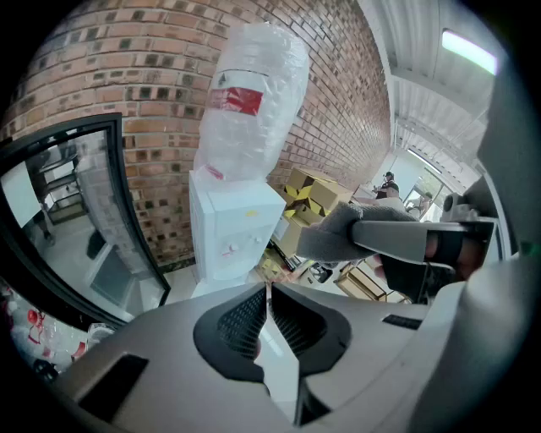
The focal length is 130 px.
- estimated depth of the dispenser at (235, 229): 40.2 centimetres
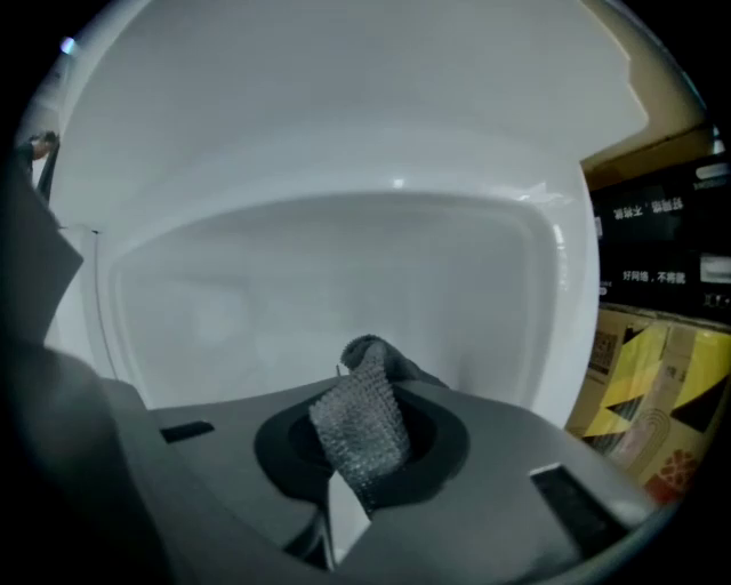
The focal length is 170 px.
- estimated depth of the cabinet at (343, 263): 21.3 centimetres
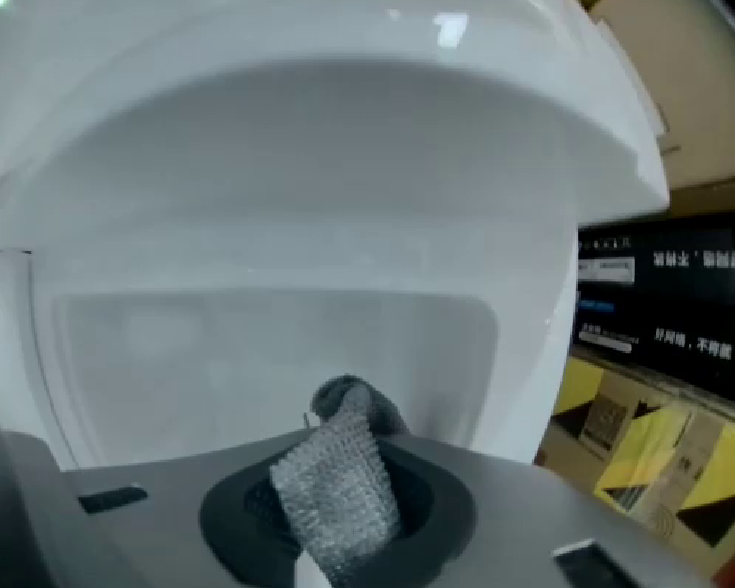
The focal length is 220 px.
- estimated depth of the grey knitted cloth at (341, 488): 5.5 centimetres
